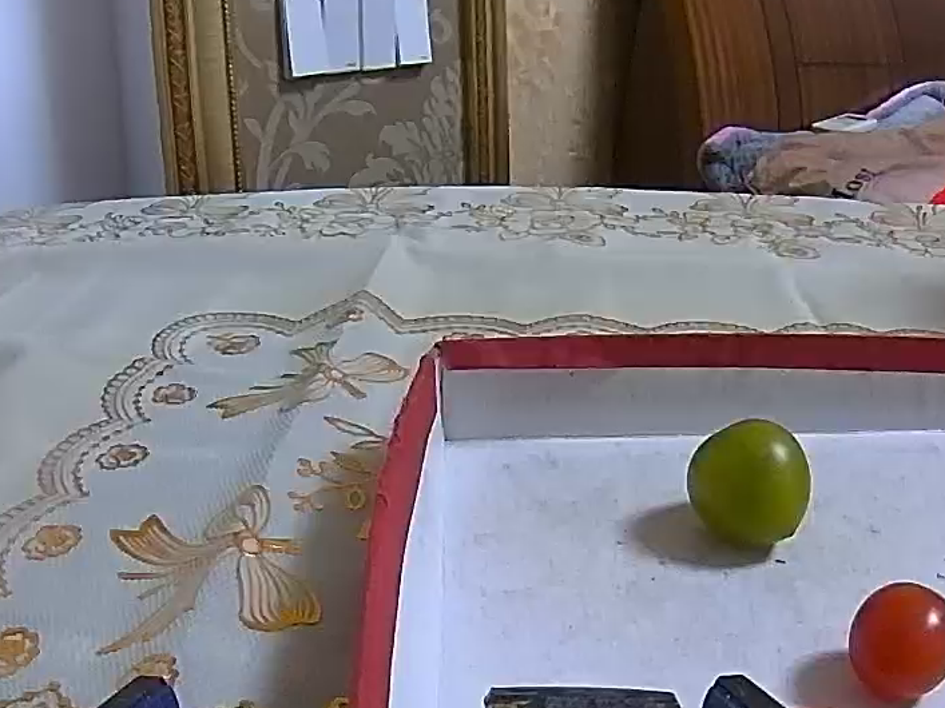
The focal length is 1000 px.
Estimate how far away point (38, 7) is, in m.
0.82
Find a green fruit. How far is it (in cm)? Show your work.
Pixel: (745, 470)
Opposite edges: (749, 420), (749, 547)
Span in pixels = 547 - 420 = 127 px
Real span ≈ 3.4 cm
Depth = focal length × real span / span in pixels = 1000 × 3.4 / 127 = 26.8 cm
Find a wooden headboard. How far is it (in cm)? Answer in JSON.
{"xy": [797, 0], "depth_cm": 128.5}
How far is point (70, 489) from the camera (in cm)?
30.8
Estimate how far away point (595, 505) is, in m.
0.29
